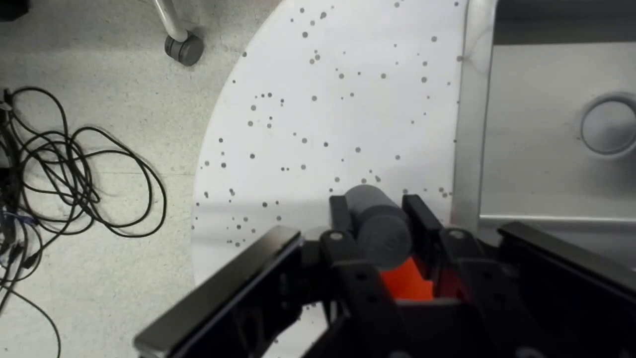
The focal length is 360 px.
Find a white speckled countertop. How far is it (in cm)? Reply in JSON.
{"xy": [318, 122], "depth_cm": 21.5}
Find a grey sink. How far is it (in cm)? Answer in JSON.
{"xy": [536, 164], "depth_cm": 26.6}
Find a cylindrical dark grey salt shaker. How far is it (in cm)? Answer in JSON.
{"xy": [385, 241], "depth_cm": 15.0}
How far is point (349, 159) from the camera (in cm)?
21.6
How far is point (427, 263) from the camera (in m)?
0.14
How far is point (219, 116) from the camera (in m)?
0.22
